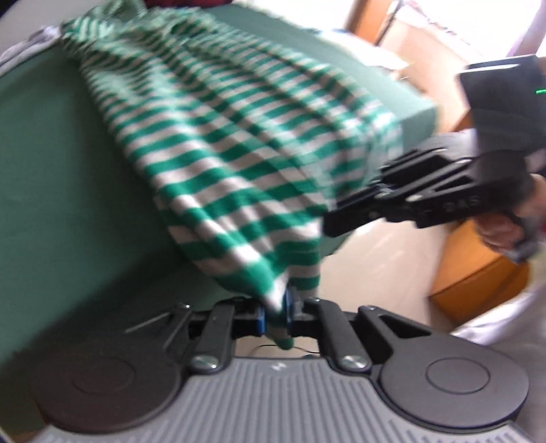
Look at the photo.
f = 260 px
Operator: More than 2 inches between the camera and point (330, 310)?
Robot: yes
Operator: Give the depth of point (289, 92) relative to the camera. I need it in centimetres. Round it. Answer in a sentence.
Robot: Relative to the camera, point (289, 92) sits at a depth of 22 centimetres.
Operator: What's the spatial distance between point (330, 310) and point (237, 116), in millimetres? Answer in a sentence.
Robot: The distance of point (330, 310) from point (237, 116) is about 155 millimetres.
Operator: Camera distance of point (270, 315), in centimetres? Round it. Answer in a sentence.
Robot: Point (270, 315) lies at roughly 11 centimetres from the camera.
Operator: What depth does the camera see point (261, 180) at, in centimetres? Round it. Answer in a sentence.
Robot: The depth of point (261, 180) is 15 centimetres.
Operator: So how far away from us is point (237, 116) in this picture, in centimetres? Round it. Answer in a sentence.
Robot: Seen from the camera, point (237, 116) lies at a depth of 18 centimetres.
